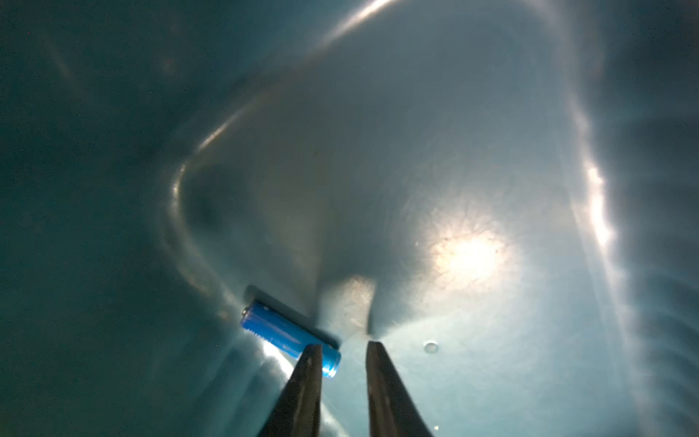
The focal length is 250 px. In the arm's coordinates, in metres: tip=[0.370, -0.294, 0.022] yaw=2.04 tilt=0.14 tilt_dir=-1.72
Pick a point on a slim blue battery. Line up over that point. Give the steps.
Slim blue battery: at (263, 322)
Going straight down, the gripper lands at: (349, 332)
Gap right in the image ≈ -0.036 m
Gap up in the image ≈ 0.007 m
Image right, in the arm's axes = (cos(yaw), sin(yaw)) = (cos(2.04), sin(2.04)) = (-0.452, 0.892)
Image up, in the arm's axes = (-sin(yaw), cos(yaw)) = (-0.892, -0.452)
Move = gap right · image right + gap up · image up = -0.036 · (-0.452, 0.892) + 0.007 · (-0.892, -0.452) = (0.010, -0.035) m
New position = tip + move = (0.370, -0.294) + (0.010, -0.035) = (0.380, -0.329) m
Distance to move = √(0.010² + (-0.035)²) = 0.036 m
Lined up before moving (within 0.02 m)? 0.036 ≥ 0.02, so no
